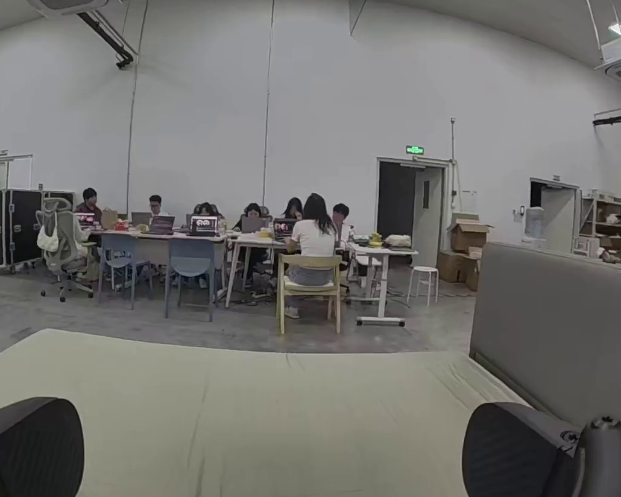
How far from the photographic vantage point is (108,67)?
530.0 centimetres

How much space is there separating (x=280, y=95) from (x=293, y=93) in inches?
9.66

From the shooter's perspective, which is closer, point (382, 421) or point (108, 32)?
point (382, 421)

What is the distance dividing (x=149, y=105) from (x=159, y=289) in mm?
3645

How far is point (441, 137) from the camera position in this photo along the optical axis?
20.446 feet

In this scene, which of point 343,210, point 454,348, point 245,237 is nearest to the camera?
point 454,348

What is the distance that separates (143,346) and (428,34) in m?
7.429

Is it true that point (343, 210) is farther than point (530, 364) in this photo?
Yes

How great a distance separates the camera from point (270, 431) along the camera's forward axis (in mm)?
847

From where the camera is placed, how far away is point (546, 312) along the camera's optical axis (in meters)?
0.956

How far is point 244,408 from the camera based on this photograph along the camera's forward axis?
94.6cm

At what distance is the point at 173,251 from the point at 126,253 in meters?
0.708

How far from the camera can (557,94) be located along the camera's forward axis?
21.060 feet

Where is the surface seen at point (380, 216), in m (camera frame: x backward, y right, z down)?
(-7.020, 1.466, -0.663)

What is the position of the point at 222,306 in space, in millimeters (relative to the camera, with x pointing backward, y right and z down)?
(-3644, -963, 646)

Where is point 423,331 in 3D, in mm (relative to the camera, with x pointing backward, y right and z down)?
(-3248, 1132, 822)

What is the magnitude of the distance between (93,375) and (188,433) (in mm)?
480

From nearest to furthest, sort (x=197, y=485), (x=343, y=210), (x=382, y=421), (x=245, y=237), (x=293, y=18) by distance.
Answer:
(x=197, y=485) → (x=382, y=421) → (x=245, y=237) → (x=343, y=210) → (x=293, y=18)

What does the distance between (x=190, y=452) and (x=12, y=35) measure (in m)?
9.409

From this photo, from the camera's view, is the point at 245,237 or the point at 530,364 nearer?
the point at 530,364

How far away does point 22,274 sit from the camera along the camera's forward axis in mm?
3926

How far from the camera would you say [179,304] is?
356.7cm

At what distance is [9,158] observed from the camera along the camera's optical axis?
517.7 cm
